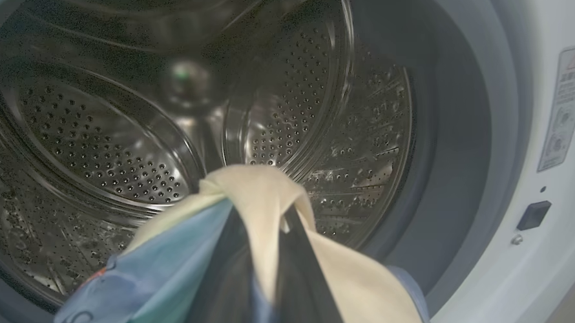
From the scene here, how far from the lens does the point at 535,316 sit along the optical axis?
0.28 metres

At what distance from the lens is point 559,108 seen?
17.9 centimetres

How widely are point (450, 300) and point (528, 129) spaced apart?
5.46 inches

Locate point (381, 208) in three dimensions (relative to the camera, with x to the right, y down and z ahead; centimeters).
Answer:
(8.6, 4.3, 30.8)

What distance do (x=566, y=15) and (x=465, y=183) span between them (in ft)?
0.34

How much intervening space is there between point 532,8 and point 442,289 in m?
0.18

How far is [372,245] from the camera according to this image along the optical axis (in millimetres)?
302

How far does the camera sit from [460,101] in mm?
180

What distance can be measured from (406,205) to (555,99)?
0.435ft

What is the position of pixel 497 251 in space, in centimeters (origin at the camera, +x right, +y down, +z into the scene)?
(14.8, 6.4, 23.7)

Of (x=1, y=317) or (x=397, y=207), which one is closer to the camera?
(x=1, y=317)

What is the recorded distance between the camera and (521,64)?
14.7 centimetres

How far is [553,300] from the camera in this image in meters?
0.28

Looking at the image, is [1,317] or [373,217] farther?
[373,217]

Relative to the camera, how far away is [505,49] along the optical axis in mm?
138

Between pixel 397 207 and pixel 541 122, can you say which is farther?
pixel 397 207

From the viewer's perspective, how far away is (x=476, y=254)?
22.2 centimetres

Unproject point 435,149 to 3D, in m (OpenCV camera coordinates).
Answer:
(0.105, -0.009, 0.234)

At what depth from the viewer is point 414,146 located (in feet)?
0.85

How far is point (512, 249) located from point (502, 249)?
1.2 cm
